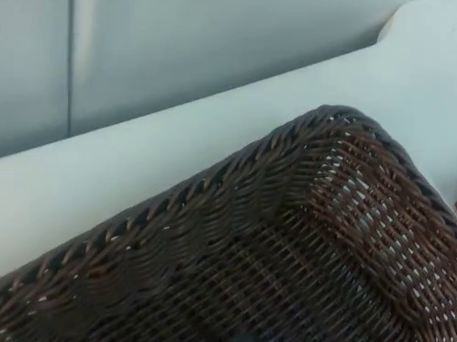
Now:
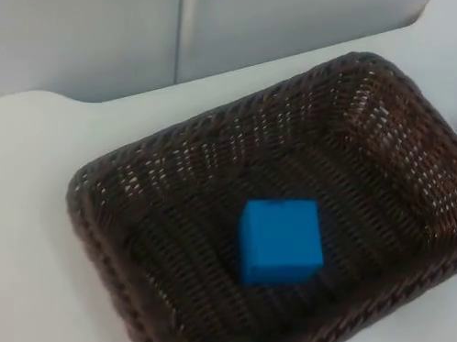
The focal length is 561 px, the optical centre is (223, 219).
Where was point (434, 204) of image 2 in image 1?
[427, 309]
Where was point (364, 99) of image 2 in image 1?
[335, 166]
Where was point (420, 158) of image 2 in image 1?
[411, 250]
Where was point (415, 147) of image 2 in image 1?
[404, 235]
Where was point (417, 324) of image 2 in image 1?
out of view
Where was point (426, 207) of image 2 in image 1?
[416, 312]
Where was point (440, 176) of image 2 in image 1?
[437, 277]
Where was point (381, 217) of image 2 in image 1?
[360, 328]
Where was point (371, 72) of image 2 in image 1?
[346, 134]
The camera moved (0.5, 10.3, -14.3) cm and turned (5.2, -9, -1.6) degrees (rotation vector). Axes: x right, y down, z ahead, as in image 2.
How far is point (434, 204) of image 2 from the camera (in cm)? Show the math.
Same point in image 1: (427, 309)
Lens distortion: small
Without the rotation = (427, 309) rotated by (-5.2, 9, 1.6) degrees = (536, 379)
Shift in y = 379 − 204 = 175 px
Pixels from centre = 379 − 219 = 160 px
Depth = (focal length × move down − pixels from centre × move ahead) / shift = (561 × 10.3 − 160 × (-14.3)) / 175 = (5778.3 − (-2288)) / 175 = 8066.3 / 175 = 46.1 cm
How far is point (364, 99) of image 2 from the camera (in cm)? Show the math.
Same point in image 1: (335, 166)
Lens distortion: small
Without the rotation = (335, 166) rotated by (-5.2, 9, 1.6) degrees = (431, 220)
Shift in y = 220 − 99 = 121 px
Pixels from centre = 220 − 219 = 1 px
Depth = (focal length × move down − pixels from centre × move ahead) / shift = (561 × 10.3 − 1 × (-14.3)) / 121 = (5778.3 − (-14.3)) / 121 = 5792.6 / 121 = 47.9 cm
